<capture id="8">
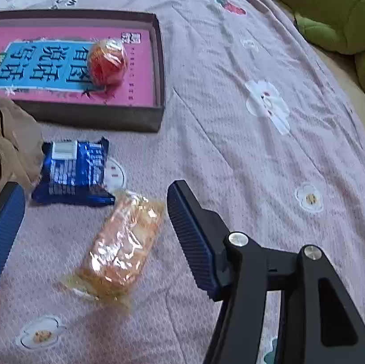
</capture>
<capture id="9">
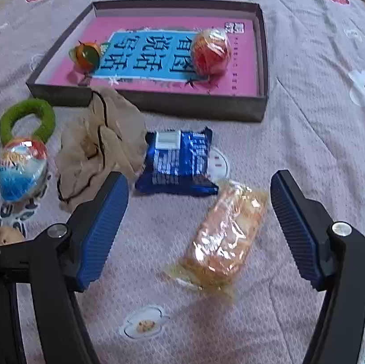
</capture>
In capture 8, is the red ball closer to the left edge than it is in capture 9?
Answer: Yes
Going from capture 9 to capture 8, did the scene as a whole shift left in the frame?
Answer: Yes
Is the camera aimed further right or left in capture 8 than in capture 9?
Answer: Right
